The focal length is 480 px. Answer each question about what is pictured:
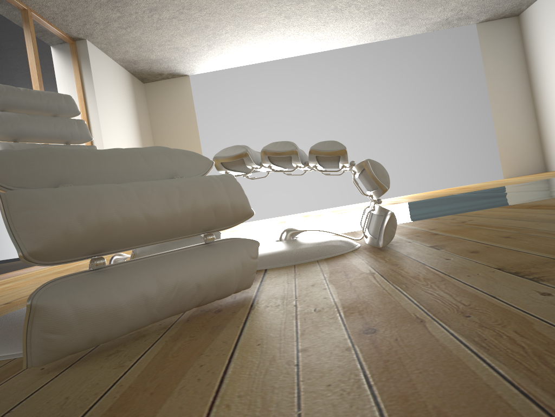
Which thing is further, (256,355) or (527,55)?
(527,55)

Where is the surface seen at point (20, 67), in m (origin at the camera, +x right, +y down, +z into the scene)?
(-2.29, -1.13, 4.29)

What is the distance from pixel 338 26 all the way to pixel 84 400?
21.5 ft

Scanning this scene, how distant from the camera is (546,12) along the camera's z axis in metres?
6.70

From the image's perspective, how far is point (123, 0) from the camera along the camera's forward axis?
4.77 metres

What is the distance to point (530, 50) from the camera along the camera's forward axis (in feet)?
23.8

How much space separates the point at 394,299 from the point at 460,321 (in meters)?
0.20

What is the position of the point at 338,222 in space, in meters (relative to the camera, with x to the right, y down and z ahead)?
(0.44, 0.21, 3.44)

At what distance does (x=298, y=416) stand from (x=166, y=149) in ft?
2.67

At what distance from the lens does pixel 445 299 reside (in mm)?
815

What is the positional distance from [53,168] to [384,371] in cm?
70

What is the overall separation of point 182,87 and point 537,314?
24.5 ft

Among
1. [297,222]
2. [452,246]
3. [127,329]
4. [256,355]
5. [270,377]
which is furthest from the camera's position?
[297,222]

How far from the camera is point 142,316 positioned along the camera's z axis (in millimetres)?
882

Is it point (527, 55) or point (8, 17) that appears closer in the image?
point (8, 17)

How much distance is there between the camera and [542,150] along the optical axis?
7407mm

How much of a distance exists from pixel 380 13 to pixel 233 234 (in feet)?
12.6

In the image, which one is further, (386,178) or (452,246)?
(386,178)

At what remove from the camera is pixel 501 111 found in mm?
7439

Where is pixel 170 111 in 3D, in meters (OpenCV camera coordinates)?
(-1.69, -1.32, 7.63)

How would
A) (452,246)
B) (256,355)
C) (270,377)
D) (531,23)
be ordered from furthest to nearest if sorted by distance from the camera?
1. (531,23)
2. (452,246)
3. (256,355)
4. (270,377)

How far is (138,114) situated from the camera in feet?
23.2

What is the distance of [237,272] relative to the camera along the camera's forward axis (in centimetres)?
108
